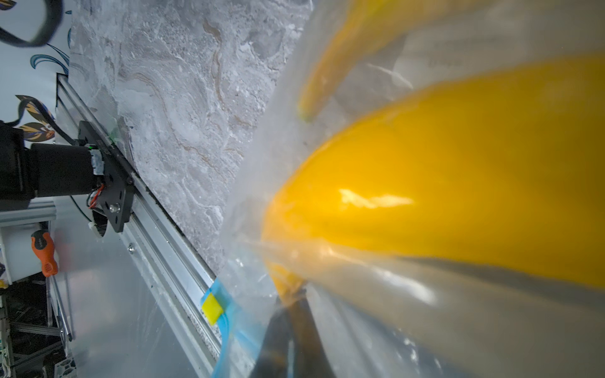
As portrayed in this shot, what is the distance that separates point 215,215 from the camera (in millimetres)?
180

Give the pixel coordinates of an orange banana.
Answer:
[441, 196]

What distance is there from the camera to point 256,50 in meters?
0.146

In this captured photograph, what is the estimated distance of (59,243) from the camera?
49.8 cm

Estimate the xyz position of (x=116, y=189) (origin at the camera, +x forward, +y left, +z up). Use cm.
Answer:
(26.7, 22.4, -0.5)

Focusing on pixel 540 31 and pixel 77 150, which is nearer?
pixel 540 31

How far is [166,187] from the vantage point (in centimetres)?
22.3

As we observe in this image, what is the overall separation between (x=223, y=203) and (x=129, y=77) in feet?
0.719

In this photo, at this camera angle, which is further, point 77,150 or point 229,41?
point 77,150

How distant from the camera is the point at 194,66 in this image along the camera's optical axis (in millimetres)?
186

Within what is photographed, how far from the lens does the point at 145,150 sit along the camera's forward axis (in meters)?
0.245

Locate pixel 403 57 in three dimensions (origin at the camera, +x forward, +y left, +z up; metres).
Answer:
(0.087, -0.045, 0.049)

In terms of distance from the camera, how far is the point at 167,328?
0.227 m

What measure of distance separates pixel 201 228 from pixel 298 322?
5.72 inches

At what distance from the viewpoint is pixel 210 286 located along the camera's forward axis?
0.184 metres

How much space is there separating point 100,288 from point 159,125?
0.298 m

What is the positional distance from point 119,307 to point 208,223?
0.816ft

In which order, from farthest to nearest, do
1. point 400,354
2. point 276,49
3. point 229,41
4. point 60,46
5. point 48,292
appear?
point 48,292, point 60,46, point 229,41, point 276,49, point 400,354

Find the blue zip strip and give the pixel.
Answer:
[226, 323]
